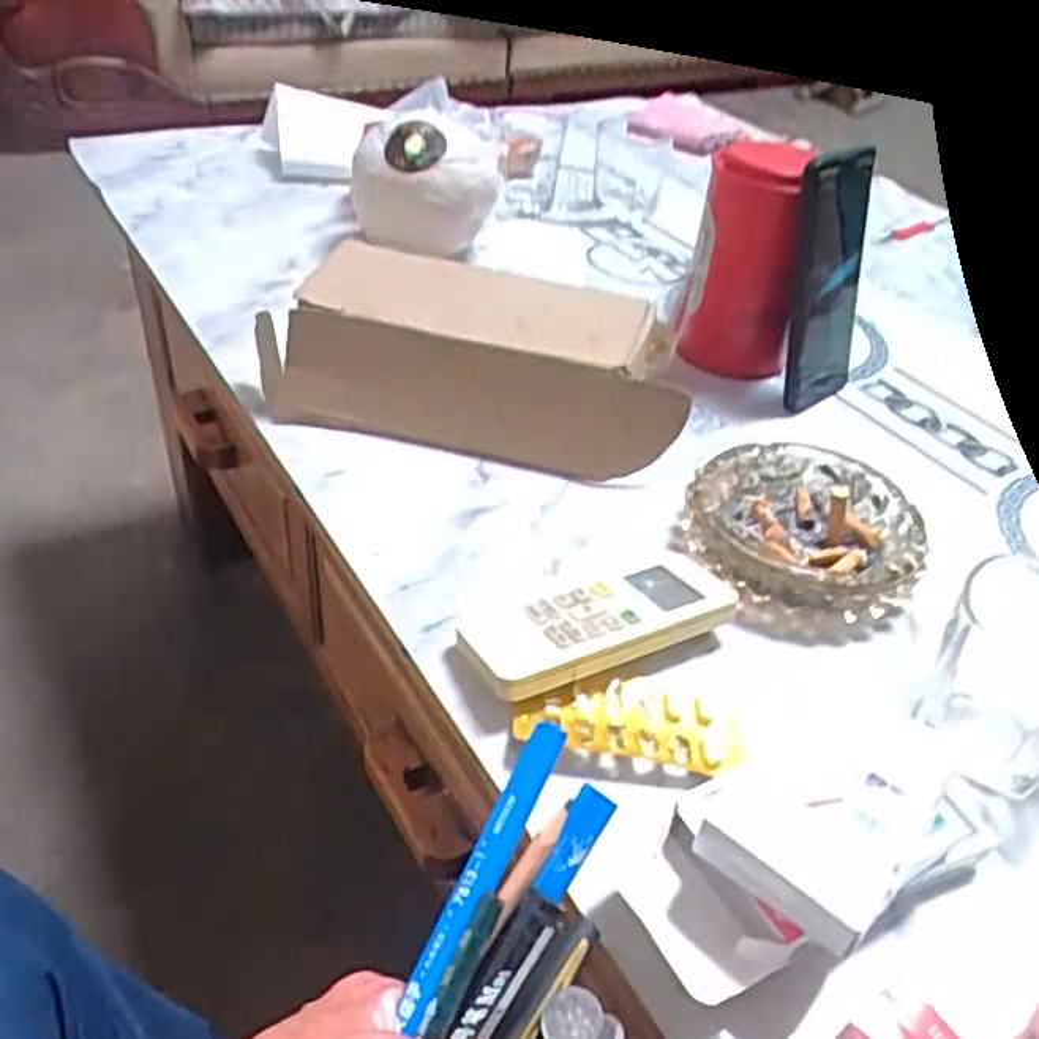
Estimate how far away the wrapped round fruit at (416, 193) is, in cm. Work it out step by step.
Edges: (350, 184), (501, 184)
Real size across the line of sight ~ 13.6 cm
Size in pixels = 501 - 350 = 151 px
Focal length ~ 900 px
Depth = focal length * real size / size in pixels = 900 * 13.6 / 151 = 81.1 cm
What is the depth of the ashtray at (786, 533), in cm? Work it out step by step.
Edges: (678, 536), (928, 536)
Real size across the line of sight ~ 13.6 cm
Size in pixels = 928 - 678 = 250 px
Depth = focal length * real size / size in pixels = 900 * 13.6 / 250 = 49.0 cm
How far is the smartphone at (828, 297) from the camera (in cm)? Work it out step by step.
Edges: (840, 151), (806, 409)
Real size across the line of sight ~ 18.0 cm
Size in pixels = sqrt((840 - 806)**2 + (409 - 151)**2) = 260 px
Depth = focal length * real size / size in pixels = 900 * 18.0 / 260 = 62.3 cm
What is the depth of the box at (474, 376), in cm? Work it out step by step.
Edges: (254, 319), (691, 404)
Real size across the line of sight ~ 27.6 cm
Size in pixels = sqrt((691 - 254)**2 + (404 - 319)**2) = 445 px
Depth = focal length * real size / size in pixels = 900 * 27.6 / 445 = 55.8 cm
